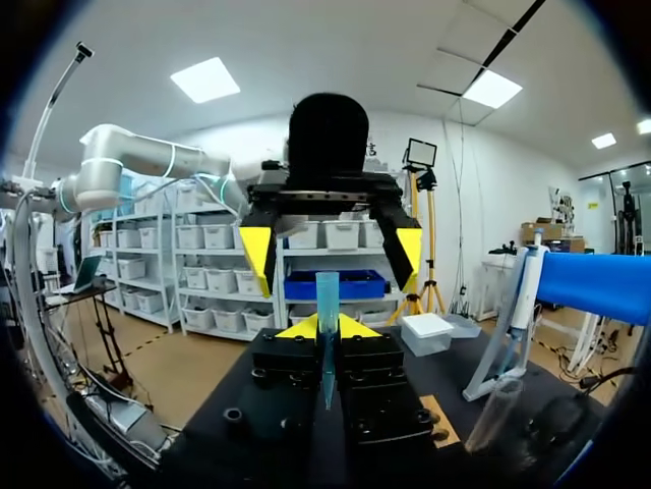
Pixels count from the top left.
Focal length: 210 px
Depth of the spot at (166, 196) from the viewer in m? The camera is 1.9 m from the spot at (166, 196).
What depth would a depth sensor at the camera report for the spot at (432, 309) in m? 2.1 m.
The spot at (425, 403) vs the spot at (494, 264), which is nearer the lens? Closer: the spot at (425, 403)
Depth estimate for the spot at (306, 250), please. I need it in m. Close to 1.8 m.
